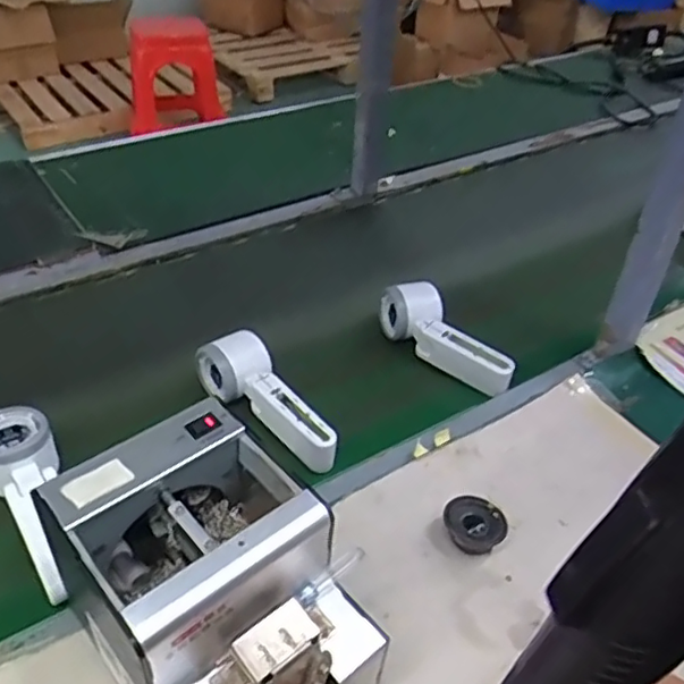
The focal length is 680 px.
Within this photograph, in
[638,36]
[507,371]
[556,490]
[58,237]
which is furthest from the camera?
[638,36]

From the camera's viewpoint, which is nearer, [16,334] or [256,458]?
[256,458]

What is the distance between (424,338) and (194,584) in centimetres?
43.4

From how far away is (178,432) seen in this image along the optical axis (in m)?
0.43

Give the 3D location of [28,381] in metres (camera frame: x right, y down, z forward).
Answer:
(-0.368, 0.047, 0.802)

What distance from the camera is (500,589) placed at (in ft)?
1.73

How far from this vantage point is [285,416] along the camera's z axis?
614 millimetres

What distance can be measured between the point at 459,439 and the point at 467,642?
0.621ft

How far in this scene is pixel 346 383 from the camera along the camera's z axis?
88.5 cm

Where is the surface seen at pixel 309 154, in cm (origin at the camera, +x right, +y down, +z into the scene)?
(-5.4, -30.7, 112.4)

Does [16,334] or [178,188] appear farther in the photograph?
[178,188]

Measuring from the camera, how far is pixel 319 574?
0.43m

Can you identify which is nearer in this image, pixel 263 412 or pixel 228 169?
pixel 263 412

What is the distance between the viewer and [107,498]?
0.39 meters

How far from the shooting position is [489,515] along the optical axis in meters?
0.55

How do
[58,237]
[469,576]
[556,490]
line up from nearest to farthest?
1. [469,576]
2. [556,490]
3. [58,237]

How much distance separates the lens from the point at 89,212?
103.1cm

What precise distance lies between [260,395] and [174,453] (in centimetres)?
21.7

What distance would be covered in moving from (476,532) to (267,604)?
0.21 meters

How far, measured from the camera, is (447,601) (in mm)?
516

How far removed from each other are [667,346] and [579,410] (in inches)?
6.76

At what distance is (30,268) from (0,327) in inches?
3.87

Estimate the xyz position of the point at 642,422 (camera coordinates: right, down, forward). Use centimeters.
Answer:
(30.3, 8.1, 68.8)
